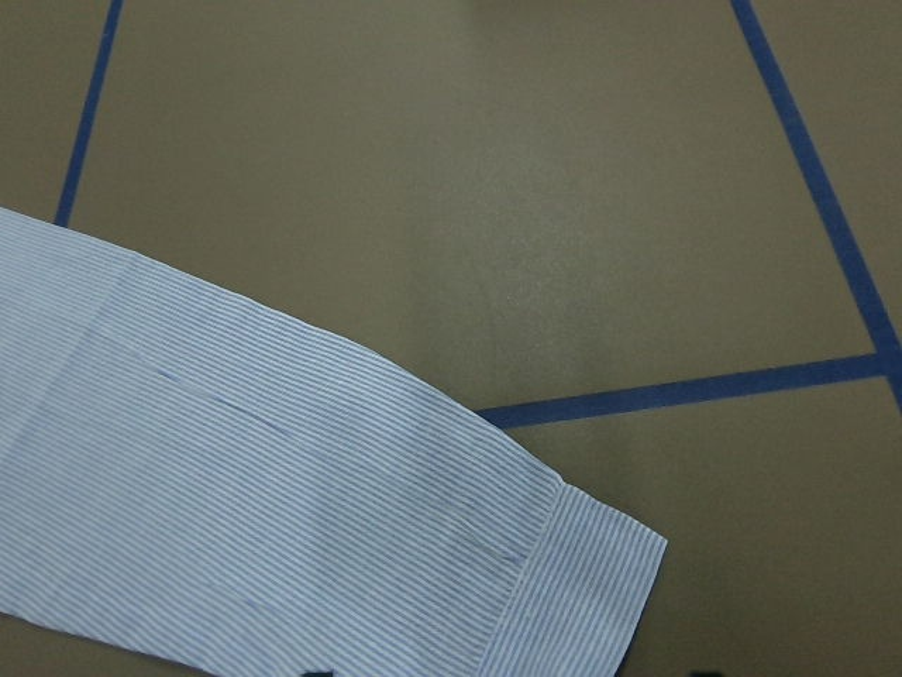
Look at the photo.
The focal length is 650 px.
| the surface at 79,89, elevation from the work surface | 0 cm |
